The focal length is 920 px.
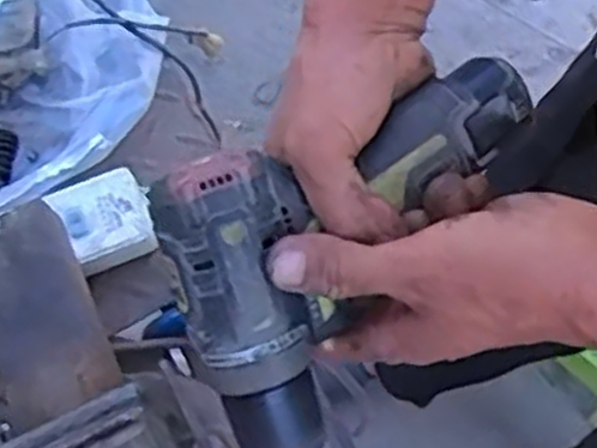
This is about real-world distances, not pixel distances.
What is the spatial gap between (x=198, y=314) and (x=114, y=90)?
0.343 meters

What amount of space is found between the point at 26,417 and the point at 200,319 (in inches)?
6.63

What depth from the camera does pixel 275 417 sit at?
1.325 feet

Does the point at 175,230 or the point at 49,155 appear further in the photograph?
the point at 49,155

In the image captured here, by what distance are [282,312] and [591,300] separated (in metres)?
0.123

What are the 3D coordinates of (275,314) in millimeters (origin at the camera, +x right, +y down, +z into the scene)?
(-10, 37, 389)

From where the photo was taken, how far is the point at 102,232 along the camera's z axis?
2.083ft

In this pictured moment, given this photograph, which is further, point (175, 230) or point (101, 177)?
point (101, 177)

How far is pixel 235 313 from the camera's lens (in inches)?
15.20

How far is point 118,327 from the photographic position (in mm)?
647

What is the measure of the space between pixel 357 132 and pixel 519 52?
4.012ft

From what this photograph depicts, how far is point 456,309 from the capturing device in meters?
0.371

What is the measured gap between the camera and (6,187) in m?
0.660

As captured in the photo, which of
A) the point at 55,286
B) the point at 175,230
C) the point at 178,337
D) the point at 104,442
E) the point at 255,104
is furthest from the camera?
the point at 255,104

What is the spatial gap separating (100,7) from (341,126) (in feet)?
1.278

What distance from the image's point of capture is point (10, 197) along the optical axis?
0.643 meters

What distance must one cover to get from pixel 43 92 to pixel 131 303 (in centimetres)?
17.6

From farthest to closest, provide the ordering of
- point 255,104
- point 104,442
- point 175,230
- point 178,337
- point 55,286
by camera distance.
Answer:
point 255,104 → point 178,337 → point 55,286 → point 104,442 → point 175,230

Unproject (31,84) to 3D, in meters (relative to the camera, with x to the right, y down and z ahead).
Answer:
(-0.201, -0.105, 0.686)

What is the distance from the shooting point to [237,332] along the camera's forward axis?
38.8cm

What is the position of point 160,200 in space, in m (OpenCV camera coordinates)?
(-0.057, -0.010, 0.382)

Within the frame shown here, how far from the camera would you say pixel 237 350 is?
390 mm

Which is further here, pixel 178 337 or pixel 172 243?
pixel 178 337
